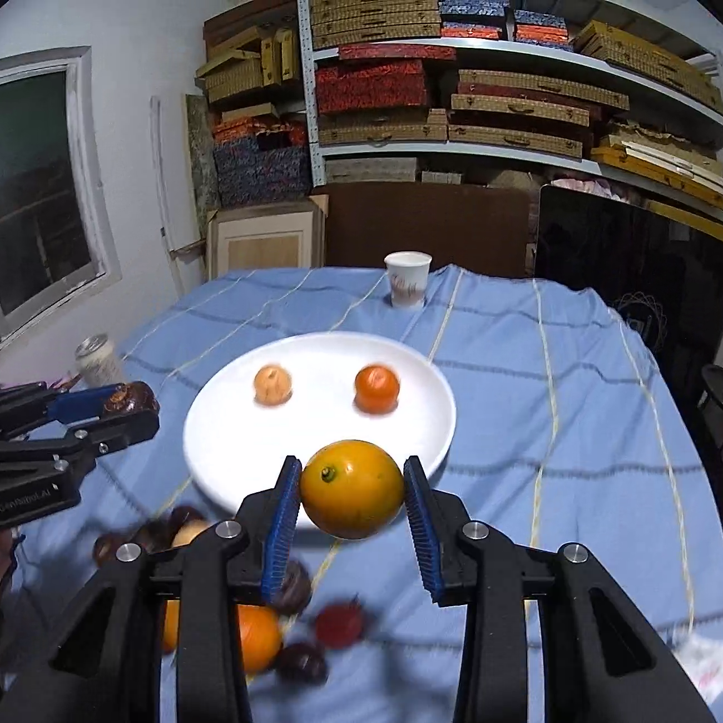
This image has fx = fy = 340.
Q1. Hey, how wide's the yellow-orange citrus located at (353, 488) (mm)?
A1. About 35 mm.

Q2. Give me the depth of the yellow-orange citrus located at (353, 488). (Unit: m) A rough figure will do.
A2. 0.10 m from the camera.

